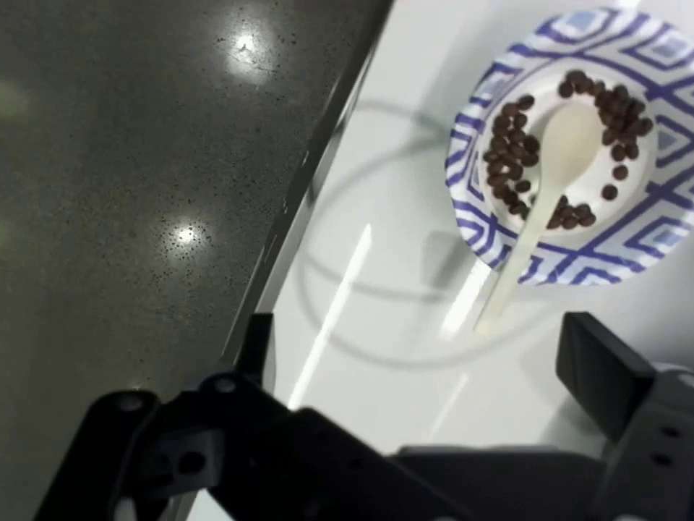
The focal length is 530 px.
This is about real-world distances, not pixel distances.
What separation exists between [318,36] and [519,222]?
903 mm

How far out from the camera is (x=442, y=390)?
0.395 meters

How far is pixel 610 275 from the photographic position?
316mm

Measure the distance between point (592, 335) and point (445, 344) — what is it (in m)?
0.240

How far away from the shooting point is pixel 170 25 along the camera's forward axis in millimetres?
1113

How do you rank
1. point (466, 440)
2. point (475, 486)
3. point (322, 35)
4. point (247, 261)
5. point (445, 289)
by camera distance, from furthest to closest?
1. point (247, 261)
2. point (322, 35)
3. point (466, 440)
4. point (445, 289)
5. point (475, 486)

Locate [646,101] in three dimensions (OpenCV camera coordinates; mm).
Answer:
(171, -91, 312)

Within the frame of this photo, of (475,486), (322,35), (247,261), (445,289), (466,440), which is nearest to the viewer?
(475,486)

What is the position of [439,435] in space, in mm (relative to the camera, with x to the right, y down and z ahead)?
(71, 135, 412)

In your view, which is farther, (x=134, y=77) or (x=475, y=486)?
(x=134, y=77)

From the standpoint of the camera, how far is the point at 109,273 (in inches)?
51.03

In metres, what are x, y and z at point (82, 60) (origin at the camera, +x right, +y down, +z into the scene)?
(-0.580, -0.439, 1.140)

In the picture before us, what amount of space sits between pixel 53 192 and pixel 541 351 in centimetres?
121.7

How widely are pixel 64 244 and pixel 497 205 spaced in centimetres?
122.6

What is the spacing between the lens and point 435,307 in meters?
0.371

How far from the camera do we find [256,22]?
3.620ft

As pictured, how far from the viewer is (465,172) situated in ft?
0.985

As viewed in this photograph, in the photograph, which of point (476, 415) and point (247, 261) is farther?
point (247, 261)

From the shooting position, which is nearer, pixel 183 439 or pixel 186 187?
pixel 183 439

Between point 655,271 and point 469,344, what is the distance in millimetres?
129

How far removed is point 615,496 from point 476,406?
33.9cm

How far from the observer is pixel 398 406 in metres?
0.400

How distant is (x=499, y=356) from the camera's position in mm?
386
